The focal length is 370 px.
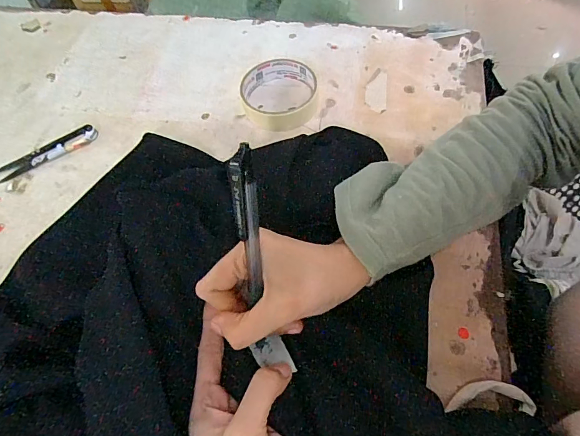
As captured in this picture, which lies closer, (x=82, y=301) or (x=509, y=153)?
(x=509, y=153)

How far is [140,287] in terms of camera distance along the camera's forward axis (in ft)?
1.057

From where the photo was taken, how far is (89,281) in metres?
0.325

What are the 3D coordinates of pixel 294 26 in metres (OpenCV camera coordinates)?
(0.007, -0.246, 0.461)

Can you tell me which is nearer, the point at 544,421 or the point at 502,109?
the point at 544,421

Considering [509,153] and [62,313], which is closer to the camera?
[509,153]

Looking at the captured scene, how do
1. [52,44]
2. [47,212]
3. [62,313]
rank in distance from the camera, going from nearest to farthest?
[62,313]
[47,212]
[52,44]

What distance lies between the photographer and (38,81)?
45.4 centimetres

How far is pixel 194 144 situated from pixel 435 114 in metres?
0.255

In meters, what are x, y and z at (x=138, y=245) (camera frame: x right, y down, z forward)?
(-0.134, 0.023, 0.336)

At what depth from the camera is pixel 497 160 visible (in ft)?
0.918

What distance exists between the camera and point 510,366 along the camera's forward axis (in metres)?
0.267

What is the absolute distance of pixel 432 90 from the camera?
390 mm

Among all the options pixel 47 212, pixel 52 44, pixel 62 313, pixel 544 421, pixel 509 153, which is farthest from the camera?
pixel 52 44

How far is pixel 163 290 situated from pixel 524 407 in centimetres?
28.3

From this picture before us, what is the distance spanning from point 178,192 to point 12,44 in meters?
0.361

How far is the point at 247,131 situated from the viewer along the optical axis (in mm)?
385

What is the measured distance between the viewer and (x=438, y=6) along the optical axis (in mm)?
1639

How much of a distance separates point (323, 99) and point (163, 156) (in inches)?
7.02

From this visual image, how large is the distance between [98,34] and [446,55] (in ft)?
1.457

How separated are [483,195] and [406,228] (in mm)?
75

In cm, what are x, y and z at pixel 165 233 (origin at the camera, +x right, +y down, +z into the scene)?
(-11.1, 1.3, 34.1)

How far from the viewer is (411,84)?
0.396m
